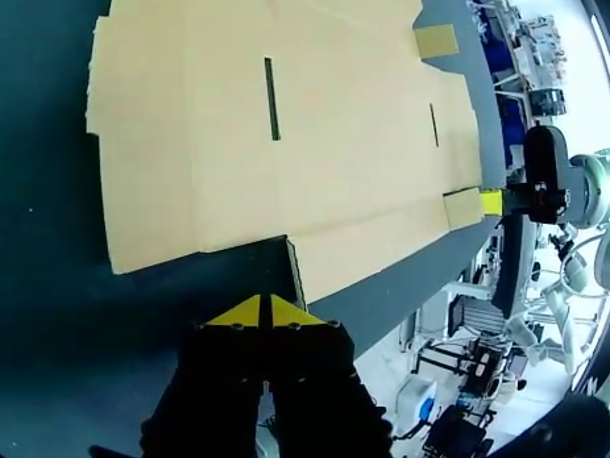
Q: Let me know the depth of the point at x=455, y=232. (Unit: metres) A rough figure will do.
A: 0.29
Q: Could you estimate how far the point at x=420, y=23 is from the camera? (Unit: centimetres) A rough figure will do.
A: 24
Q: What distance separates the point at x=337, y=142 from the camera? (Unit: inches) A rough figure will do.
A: 6
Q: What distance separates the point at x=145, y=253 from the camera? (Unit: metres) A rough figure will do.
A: 0.09
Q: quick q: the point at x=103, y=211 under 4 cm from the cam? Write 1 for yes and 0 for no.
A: 0
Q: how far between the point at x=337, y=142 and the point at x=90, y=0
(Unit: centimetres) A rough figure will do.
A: 15
